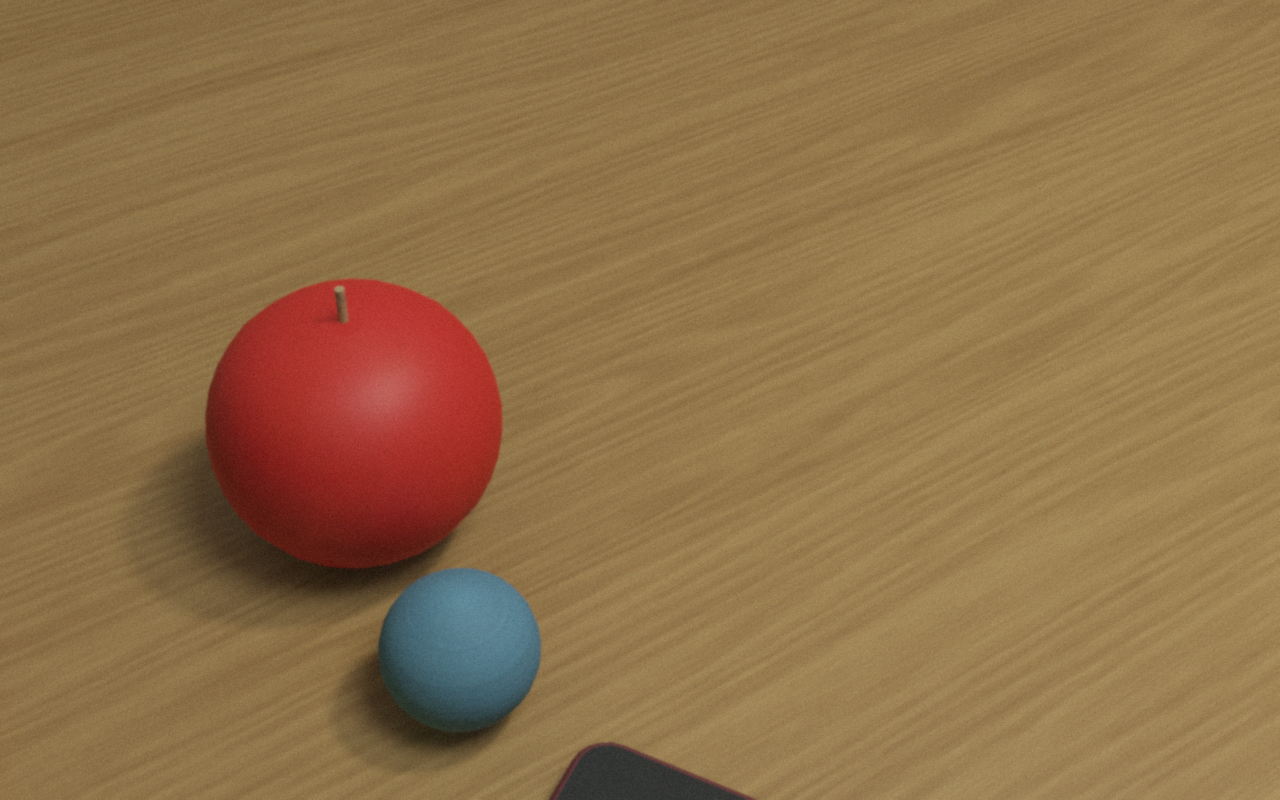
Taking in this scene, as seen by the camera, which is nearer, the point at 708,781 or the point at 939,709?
the point at 708,781

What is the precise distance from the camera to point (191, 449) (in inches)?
18.43

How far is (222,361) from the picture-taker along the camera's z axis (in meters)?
0.412

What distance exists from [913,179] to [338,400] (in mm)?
267

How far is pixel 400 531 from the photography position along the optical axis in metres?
0.404

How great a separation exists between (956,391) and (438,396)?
0.581 feet

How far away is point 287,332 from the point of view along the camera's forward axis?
40.1 centimetres

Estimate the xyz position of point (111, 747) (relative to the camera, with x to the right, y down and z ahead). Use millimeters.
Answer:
(-130, 85, 393)

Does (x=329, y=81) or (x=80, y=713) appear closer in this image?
(x=80, y=713)

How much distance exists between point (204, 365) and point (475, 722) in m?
0.171

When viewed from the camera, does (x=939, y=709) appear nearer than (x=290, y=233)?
Yes

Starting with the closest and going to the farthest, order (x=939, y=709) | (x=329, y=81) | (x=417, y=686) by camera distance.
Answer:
1. (x=417, y=686)
2. (x=939, y=709)
3. (x=329, y=81)

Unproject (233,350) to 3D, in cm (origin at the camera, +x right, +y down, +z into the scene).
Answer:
(-10.4, -1.3, 40.9)

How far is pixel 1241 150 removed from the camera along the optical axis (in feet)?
1.961

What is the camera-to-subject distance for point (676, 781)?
382 millimetres

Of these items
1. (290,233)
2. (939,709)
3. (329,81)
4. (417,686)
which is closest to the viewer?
(417,686)

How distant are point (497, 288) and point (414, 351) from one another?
0.128 m

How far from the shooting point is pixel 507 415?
483mm

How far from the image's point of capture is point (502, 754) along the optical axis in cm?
39.5

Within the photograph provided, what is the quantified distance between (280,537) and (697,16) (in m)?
0.335

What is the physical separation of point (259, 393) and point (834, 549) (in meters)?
0.163

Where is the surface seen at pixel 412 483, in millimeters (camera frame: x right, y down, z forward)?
(-56, 21, 397)

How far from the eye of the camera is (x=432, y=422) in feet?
1.303
